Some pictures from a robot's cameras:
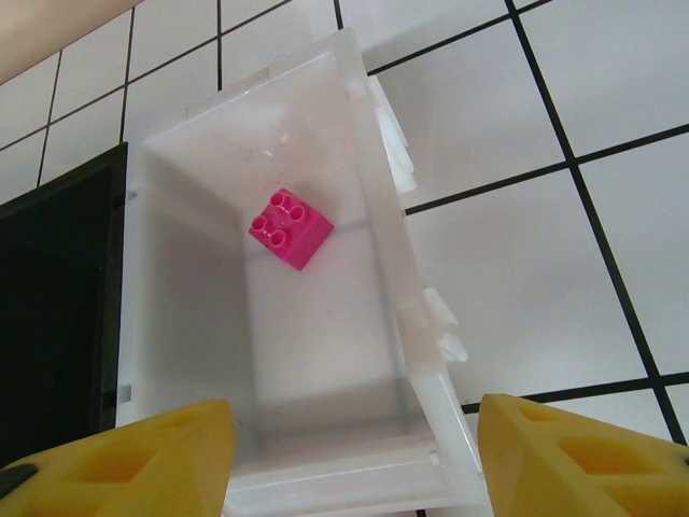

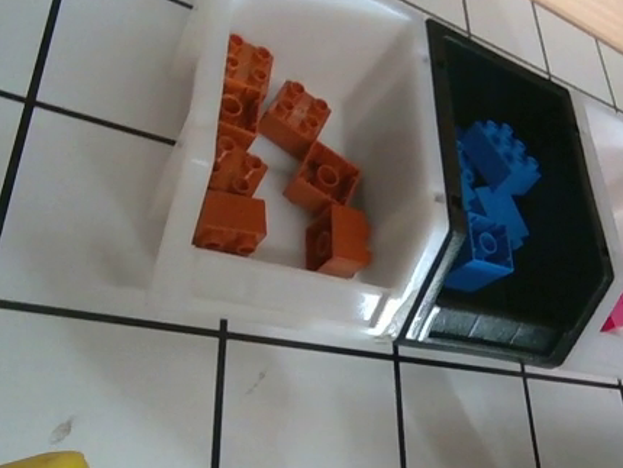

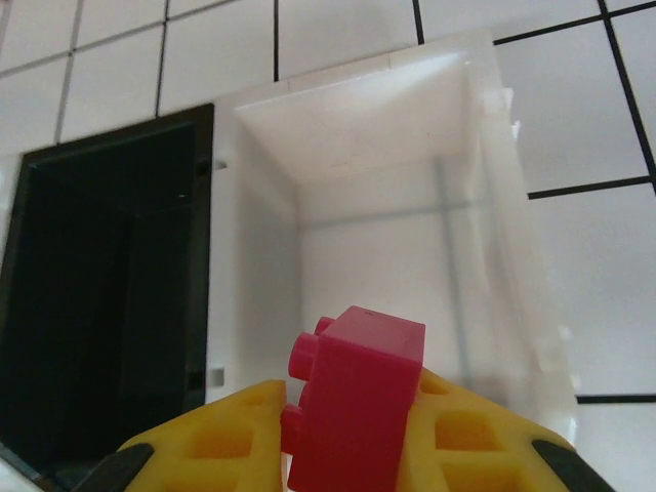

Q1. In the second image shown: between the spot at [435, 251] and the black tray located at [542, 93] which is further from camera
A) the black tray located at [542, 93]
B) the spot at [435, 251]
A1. A

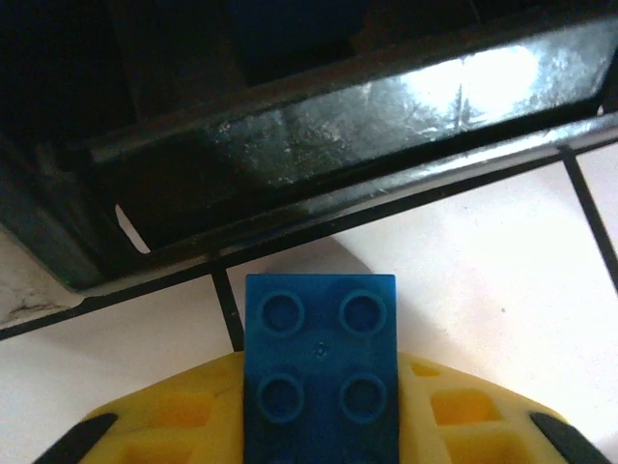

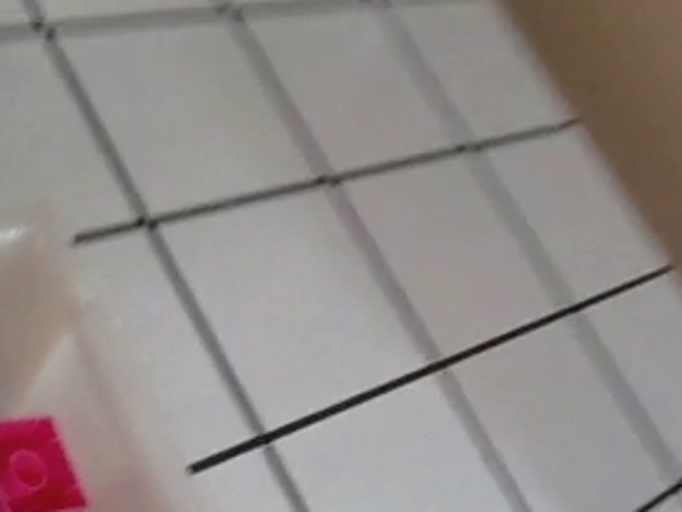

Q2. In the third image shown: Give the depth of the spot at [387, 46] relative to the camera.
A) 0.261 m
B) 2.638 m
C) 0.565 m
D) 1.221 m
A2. A

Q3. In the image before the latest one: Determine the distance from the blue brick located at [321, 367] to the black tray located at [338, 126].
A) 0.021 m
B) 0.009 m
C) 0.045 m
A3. C

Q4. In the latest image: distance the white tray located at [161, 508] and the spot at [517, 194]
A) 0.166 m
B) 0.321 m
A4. B

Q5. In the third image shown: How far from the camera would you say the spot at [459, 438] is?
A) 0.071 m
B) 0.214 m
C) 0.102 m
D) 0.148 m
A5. A

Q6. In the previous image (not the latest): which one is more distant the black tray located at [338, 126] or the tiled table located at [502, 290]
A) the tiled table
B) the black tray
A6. A

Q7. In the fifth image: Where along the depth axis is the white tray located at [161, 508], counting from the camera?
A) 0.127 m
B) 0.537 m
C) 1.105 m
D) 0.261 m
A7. D

